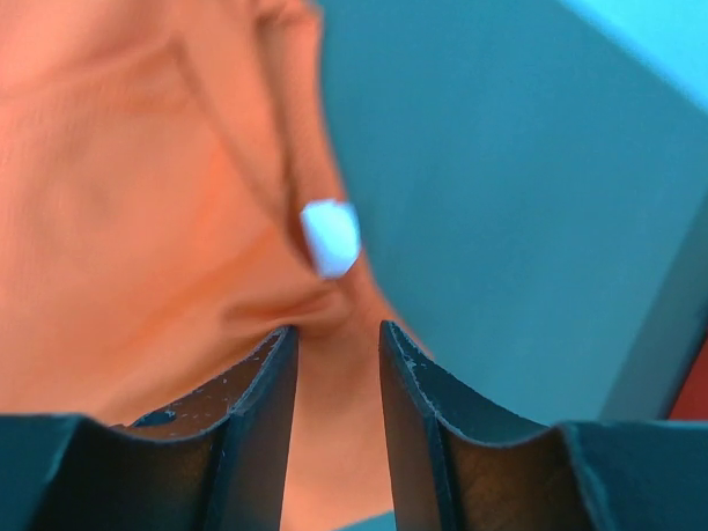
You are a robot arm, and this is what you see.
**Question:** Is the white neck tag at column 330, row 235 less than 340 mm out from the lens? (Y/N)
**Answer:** Y.

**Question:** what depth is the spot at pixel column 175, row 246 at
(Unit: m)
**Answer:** 0.154 m.

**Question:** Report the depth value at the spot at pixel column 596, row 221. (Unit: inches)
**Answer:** 8.1 in.

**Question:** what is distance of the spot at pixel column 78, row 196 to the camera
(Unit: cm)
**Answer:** 14.4 cm.

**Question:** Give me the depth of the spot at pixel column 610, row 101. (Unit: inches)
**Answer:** 7.9 in.

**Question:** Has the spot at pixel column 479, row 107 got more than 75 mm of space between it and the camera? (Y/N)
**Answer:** Y.

